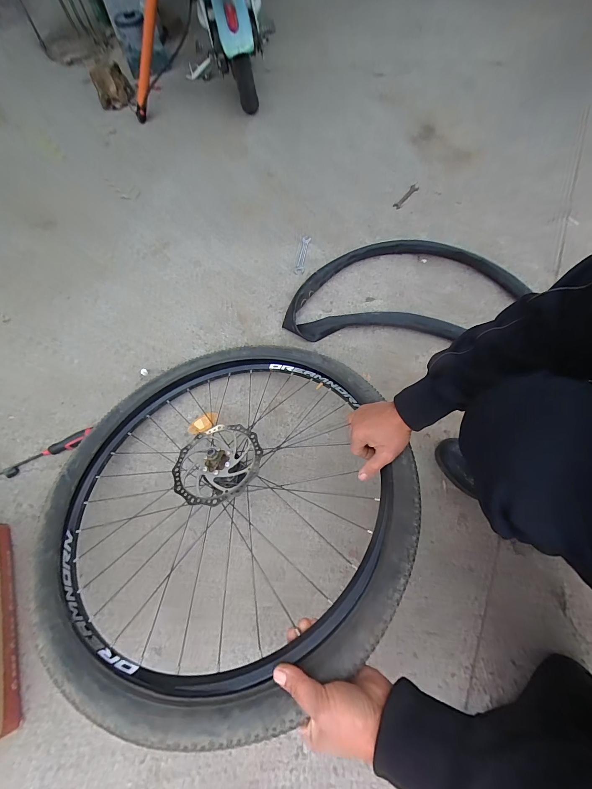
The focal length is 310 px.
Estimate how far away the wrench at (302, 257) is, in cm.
91.6
